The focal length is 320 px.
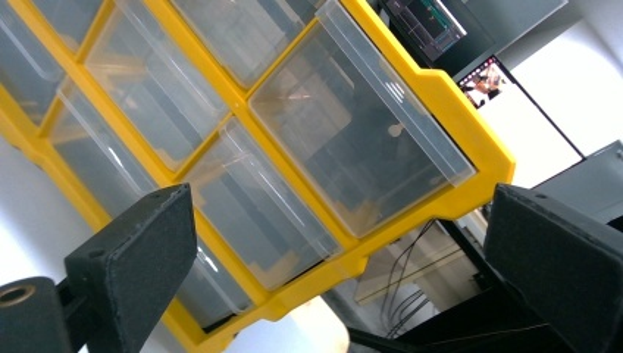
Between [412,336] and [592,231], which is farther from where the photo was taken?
[412,336]

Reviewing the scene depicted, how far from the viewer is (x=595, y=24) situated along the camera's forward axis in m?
2.582

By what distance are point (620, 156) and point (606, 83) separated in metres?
0.630

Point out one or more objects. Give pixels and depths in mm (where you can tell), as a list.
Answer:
- clear drawer [353, 124]
- organizer [457, 124]: 162 mm

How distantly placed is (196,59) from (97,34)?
3.67 inches

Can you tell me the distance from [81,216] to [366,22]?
306 mm

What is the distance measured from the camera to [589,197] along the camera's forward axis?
2778 mm

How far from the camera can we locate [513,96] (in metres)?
1.480

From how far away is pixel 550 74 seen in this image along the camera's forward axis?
278.8 cm

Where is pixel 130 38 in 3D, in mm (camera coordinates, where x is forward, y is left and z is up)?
(231, 132, 100)

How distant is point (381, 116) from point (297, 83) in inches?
2.14

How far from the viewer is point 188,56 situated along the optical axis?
0.692 feet

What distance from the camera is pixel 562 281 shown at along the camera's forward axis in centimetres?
7.0

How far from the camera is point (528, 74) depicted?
2.850 metres

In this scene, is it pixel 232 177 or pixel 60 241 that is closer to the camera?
pixel 232 177

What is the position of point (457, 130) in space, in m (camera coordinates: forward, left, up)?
(0.163, -0.075, 0.024)

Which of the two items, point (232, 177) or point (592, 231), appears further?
point (232, 177)

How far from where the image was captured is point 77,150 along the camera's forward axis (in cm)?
28.7
